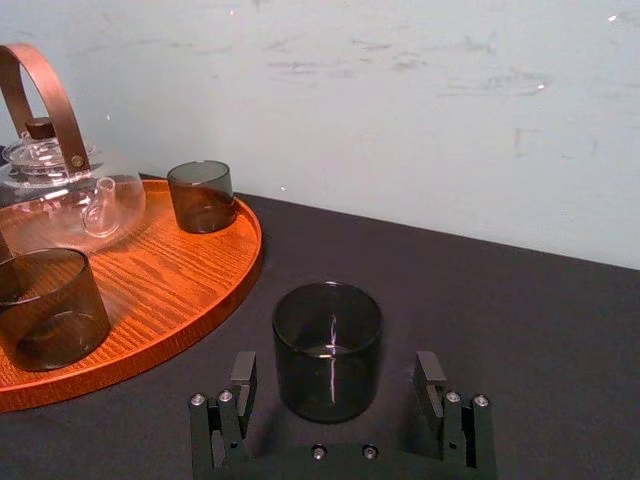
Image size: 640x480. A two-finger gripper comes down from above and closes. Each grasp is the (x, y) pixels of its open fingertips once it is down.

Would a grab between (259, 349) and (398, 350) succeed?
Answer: Yes

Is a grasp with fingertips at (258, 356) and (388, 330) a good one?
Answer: Yes

